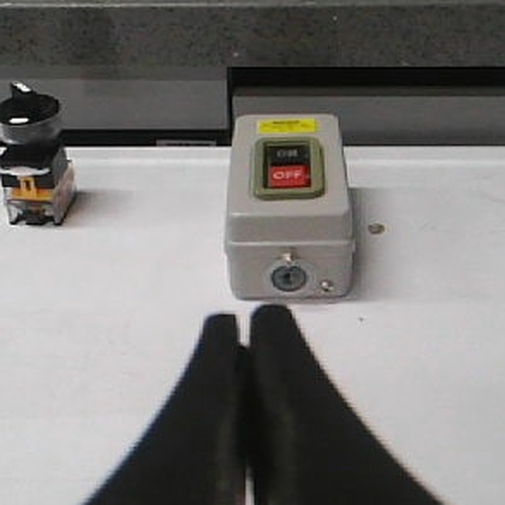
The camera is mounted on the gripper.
depth of the grey start-stop button box seen at (289, 244): 37.7 cm.
required jaw opening for the grey start-stop button box seen at (289, 244): 5.5 cm.
